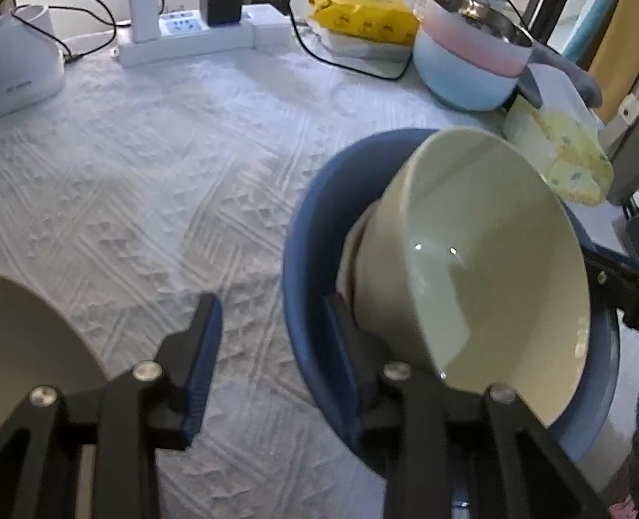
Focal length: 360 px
Which of the two, the spot at pixel 431,303 or the spot at pixel 336,28, is further from the camera? Tell me briefly.

Probably the spot at pixel 336,28.

Of the spot at pixel 185,485 and the spot at pixel 274,258, which lies nearer to the camera? Tell me briefly.

Should be the spot at pixel 185,485.

The spot at pixel 348,496 is how far from the camera, in centimetres? Tell me briefly.

Roughly 14.7 cm from the viewpoint.

What's the z-distance of the spot at pixel 288,354 from the camera, in centimetres? Tell me briefly.

About 17.8 cm.

distance from camera to the spot at pixel 372,30, in centimetres? Tell me briefly.

33.0 cm from the camera.

Estimate the distance that separates the spot at pixel 274,258 and the spot at pixel 185,485. Give it in centimetres. Tell me briefly.

About 13.3 cm apart.

